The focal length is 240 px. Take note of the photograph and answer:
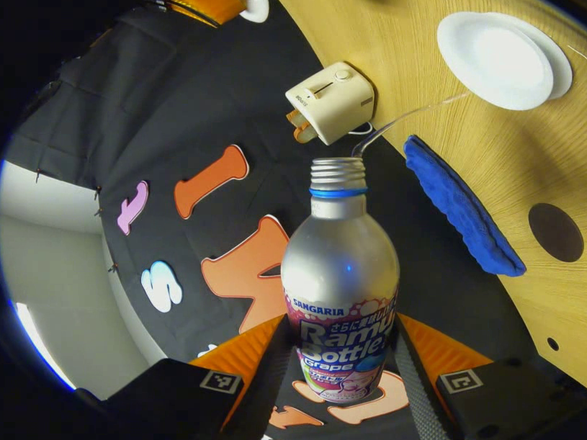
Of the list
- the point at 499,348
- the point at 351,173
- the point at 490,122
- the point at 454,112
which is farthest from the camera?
the point at 499,348

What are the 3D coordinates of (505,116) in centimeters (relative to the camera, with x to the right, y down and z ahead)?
(20.1, -12.3, 13.0)

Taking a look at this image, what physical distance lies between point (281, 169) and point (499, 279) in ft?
2.188

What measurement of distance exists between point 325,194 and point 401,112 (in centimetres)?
39.5

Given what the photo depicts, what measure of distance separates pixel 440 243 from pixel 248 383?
514 millimetres

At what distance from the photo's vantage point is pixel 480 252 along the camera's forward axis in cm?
32.7

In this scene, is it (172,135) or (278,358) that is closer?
(278,358)

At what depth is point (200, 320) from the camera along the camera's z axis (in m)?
0.658

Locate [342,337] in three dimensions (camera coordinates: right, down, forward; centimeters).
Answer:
(2.1, 6.4, 9.5)

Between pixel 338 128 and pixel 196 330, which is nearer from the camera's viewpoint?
pixel 338 128

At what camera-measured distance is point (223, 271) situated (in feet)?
2.007

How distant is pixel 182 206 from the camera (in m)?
0.691

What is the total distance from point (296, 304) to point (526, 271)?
42.3 cm

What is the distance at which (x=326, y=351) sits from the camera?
3.94 inches

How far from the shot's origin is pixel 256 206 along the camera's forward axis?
2.093 feet

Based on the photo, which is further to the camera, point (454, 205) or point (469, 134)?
point (454, 205)

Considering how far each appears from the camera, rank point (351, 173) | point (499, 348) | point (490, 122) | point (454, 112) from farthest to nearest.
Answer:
point (499, 348) → point (454, 112) → point (490, 122) → point (351, 173)

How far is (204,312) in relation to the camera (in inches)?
25.66

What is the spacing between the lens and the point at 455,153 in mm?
285

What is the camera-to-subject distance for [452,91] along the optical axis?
7.29 inches

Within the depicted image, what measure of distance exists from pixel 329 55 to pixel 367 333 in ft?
2.015

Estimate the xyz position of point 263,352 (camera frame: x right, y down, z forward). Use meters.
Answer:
(-0.018, 0.073, 0.096)

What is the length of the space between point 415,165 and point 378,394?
65.7cm
